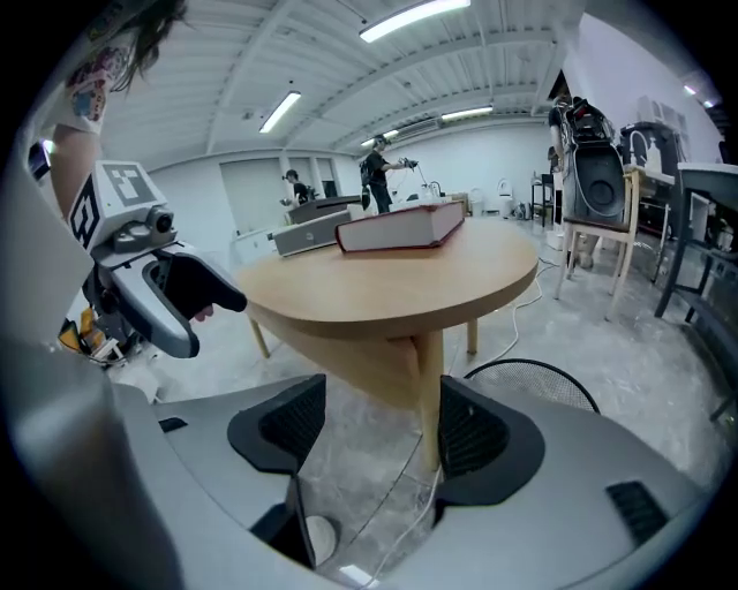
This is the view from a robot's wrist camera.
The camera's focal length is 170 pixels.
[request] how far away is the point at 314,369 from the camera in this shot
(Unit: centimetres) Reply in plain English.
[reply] From the viewpoint of this photo, the point at 314,369 is 66.9 centimetres away.
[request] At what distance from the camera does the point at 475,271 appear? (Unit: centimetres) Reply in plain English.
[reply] The distance between the lens and the point at 475,271 is 12.9 centimetres.
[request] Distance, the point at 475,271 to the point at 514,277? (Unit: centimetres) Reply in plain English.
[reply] As the crow flies, the point at 475,271 to the point at 514,277 is 3.1 centimetres.
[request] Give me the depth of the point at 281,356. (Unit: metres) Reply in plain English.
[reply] From the lens, the point at 281,356 is about 0.773 metres away.
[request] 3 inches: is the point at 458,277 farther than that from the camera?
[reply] yes
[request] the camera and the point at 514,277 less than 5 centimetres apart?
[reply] no
